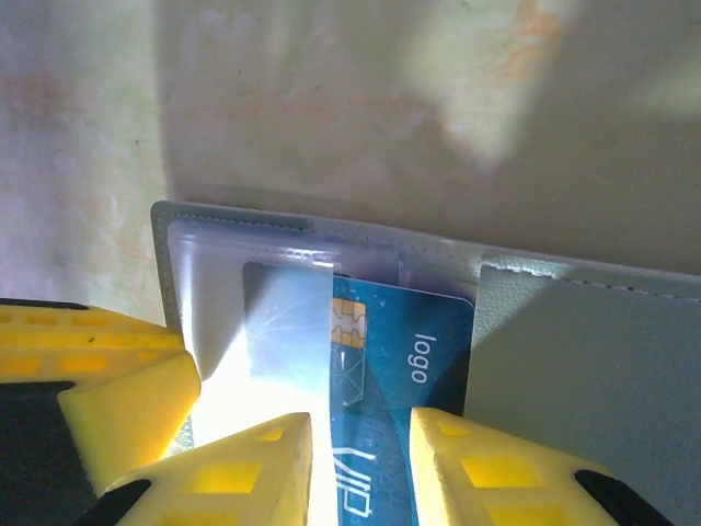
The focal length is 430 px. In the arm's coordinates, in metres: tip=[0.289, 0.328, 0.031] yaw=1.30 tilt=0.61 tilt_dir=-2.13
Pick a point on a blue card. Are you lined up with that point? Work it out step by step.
Blue card: at (405, 351)
Going straight down, the gripper lands at: (375, 416)
Error right in the picture ≈ 0.007 m
Error up in the picture ≈ 0.019 m
Picture right, in the arm's axes = (cos(yaw), sin(yaw)) = (cos(1.30), sin(1.30)) = (0.267, 0.964)
Picture up, in the arm's axes = (-sin(yaw), cos(yaw)) = (-0.964, 0.267)
Move = error right * picture right + error up * picture up = 0.007 * (0.267, 0.964) + 0.019 * (-0.964, 0.267) = (-0.016, 0.012) m
Target = tip + move = (0.289, 0.328) + (-0.016, 0.012) = (0.273, 0.340) m
Length of the move = sqrt((-0.016)^2 + 0.012^2) = 0.02000 m
Lined up (within 0.02 m)? 0.02000 >= 0.02, so no
